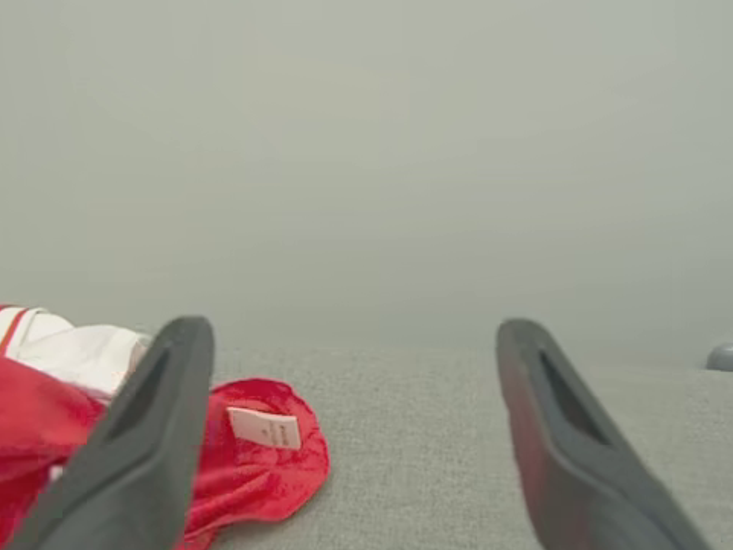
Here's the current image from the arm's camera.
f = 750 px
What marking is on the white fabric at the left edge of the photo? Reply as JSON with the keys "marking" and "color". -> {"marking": "stripe", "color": "red"}
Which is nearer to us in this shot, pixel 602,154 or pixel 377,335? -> Pixel 602,154
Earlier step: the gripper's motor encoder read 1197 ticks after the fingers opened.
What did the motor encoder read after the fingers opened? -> 1197 ticks
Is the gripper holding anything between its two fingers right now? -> No, the space between the gripper's fingers is empty.
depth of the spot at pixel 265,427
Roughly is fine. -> 332 millimetres
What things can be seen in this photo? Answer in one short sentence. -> There are two dark gripper fingers, red and white fabric with a small tag, a grey textured surface, a plain grey background and part of a grey object at the right edge.
